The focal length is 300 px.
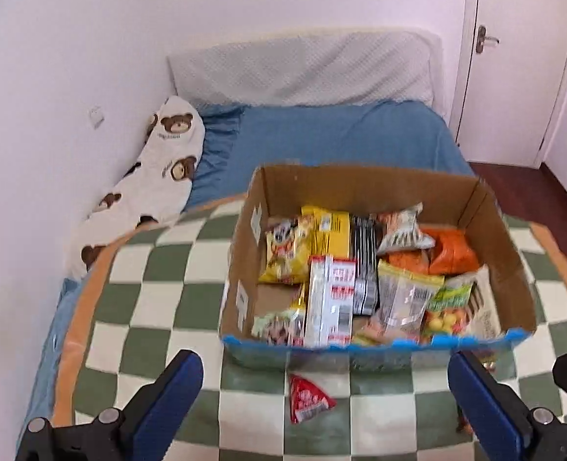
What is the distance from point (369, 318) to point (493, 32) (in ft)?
5.893

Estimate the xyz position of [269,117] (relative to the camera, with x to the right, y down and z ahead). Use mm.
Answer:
(-83, -585, 1486)

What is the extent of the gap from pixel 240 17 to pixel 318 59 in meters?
0.490

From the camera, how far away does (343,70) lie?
56.30 inches

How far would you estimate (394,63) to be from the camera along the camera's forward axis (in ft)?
4.446

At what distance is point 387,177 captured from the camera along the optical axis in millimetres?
398

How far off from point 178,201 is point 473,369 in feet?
3.773

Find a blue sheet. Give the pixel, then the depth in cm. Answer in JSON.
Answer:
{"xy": [336, 137], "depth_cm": 129.0}

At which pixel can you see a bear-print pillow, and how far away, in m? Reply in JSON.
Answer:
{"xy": [150, 186], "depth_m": 1.116}

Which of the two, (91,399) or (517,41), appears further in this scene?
(517,41)

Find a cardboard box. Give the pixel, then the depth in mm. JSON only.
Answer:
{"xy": [507, 245], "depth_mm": 303}

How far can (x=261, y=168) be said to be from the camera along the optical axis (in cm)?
40.4

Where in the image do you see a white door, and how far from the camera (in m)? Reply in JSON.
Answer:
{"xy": [522, 39], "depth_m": 1.070}

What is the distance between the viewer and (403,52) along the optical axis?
4.272 ft

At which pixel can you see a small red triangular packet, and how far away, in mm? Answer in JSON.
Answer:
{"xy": [307, 398], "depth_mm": 290}

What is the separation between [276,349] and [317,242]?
0.567 feet

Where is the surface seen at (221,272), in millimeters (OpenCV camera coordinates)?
(-88, 57, 415)

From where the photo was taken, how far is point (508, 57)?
1.189 m

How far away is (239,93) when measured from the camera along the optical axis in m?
1.572

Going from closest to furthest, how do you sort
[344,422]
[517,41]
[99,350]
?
[344,422] < [99,350] < [517,41]

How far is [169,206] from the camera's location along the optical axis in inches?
42.63

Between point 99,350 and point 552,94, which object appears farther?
point 552,94
